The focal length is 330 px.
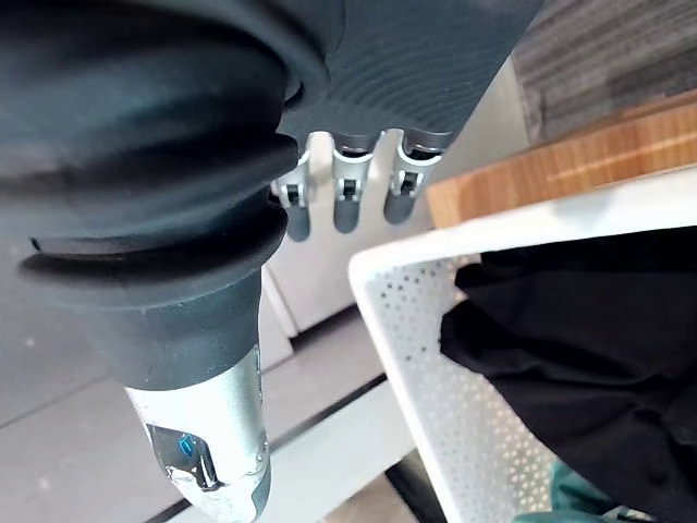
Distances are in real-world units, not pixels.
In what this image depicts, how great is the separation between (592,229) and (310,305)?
13.70 inches

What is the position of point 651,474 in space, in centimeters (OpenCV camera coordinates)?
(19.9, 12.7, 20.5)

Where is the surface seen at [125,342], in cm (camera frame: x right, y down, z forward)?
(-3.7, 1.2, 5.8)

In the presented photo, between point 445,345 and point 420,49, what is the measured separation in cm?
25.2

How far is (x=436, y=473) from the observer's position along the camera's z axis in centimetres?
28.2

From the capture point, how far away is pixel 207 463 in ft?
0.239

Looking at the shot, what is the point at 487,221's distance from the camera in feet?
0.656

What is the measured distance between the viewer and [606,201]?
0.494 feet

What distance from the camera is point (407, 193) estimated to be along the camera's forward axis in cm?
17.3

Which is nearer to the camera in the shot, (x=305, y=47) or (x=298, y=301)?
(x=305, y=47)

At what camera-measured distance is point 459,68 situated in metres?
0.084

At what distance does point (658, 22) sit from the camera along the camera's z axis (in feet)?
1.329

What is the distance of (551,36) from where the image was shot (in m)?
0.512

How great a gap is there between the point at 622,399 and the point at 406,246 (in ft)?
0.549

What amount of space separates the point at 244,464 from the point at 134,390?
31mm

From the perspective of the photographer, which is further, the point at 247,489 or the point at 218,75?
the point at 247,489

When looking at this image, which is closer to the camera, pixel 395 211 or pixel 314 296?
pixel 395 211

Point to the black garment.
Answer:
[587, 348]
